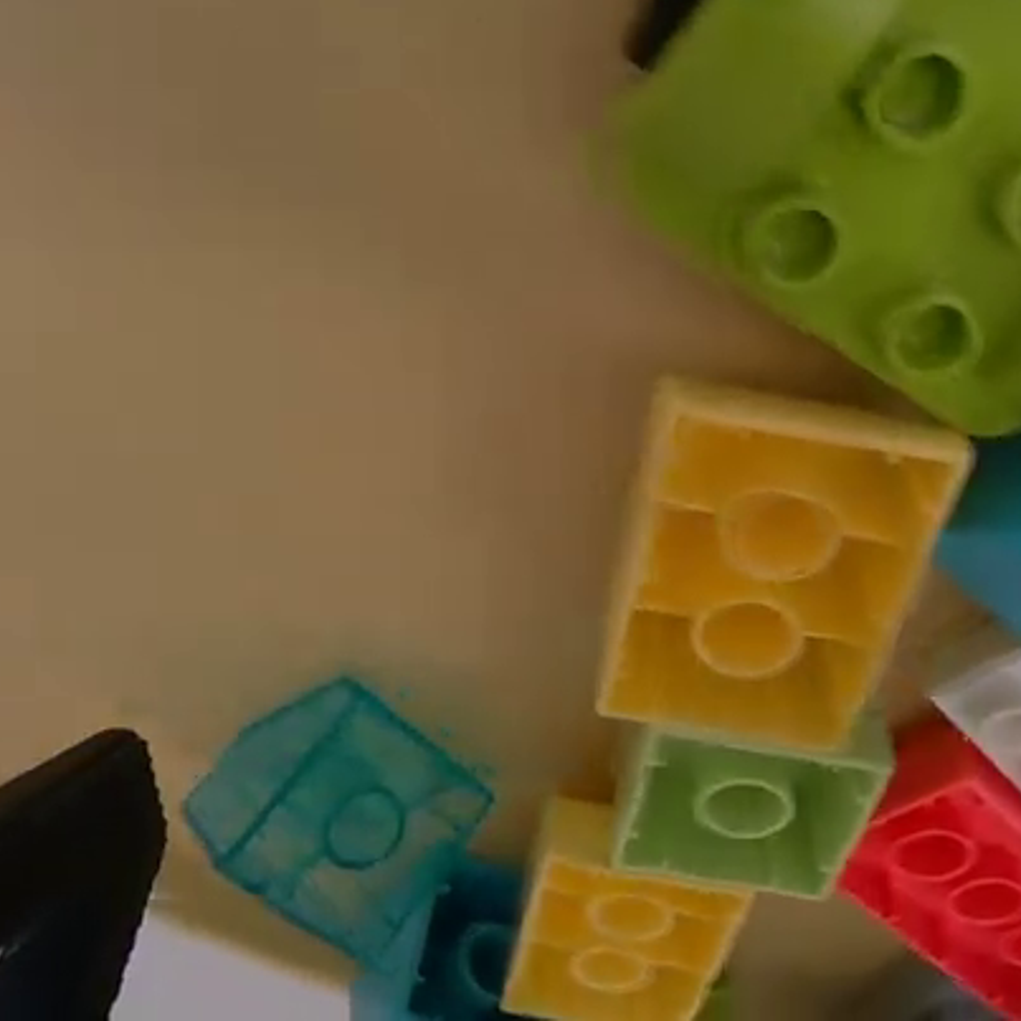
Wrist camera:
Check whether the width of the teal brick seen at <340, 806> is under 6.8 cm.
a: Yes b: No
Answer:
a: Yes
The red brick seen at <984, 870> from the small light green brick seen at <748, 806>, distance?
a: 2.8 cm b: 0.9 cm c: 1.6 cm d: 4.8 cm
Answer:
d: 4.8 cm
